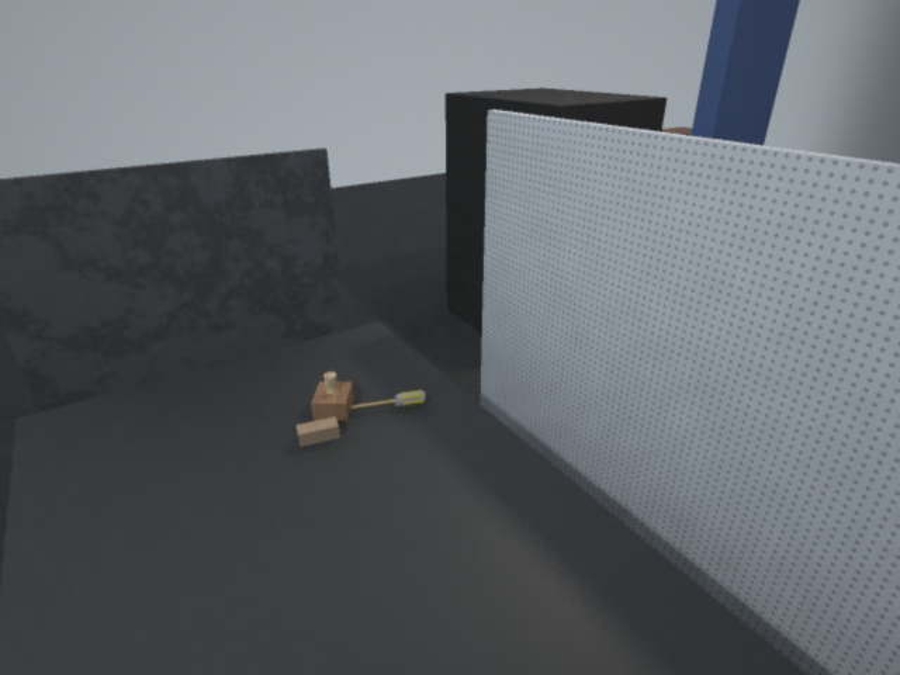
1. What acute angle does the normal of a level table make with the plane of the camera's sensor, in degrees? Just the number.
28
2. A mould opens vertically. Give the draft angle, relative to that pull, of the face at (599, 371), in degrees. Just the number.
0
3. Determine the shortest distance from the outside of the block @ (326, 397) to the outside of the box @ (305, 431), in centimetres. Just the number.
2
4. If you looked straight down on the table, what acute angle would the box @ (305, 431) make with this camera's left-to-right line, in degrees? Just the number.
21
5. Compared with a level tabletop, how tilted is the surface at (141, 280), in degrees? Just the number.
90
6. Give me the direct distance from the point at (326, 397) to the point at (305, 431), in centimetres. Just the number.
8
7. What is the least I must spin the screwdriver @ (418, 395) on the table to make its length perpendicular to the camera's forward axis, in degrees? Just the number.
15
